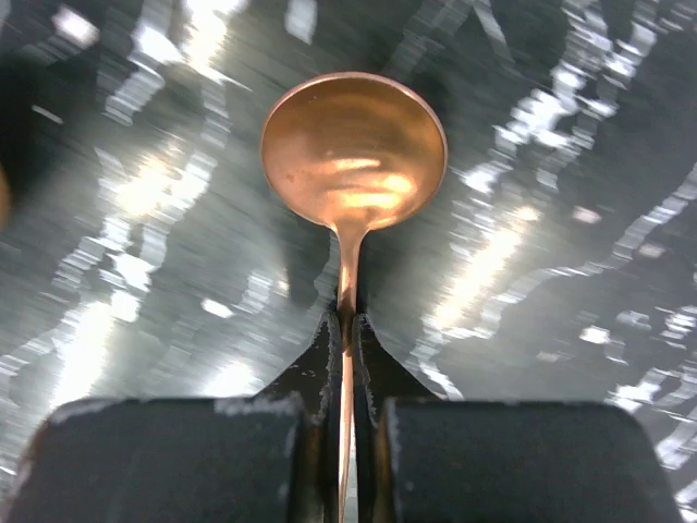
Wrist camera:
What's the distance from my viewpoint to point (491, 161) in cm? Answer: 12.6 centimetres
What depth would a depth sensor at the camera report for point (154, 134) in cm? Answer: 12.2 centimetres
Q: distance between point (459, 20) and point (439, 375) in cm? Answer: 11.8 centimetres
Estimate how far point (154, 134) lies from point (491, 161) in the physical scene. Give it in cm. Answer: 9.9 centimetres
Looking at this photo, what's the depth of point (665, 351) in cm? Answer: 15.8 centimetres
Please report the distance between the lens and point (439, 375). Give it in cm. Answer: 16.3 centimetres
Give me the depth of point (459, 20). Give it in cm. Answer: 11.0 centimetres
What depth would a depth sensor at the camera report for point (416, 303) in cm? Answer: 14.8 centimetres
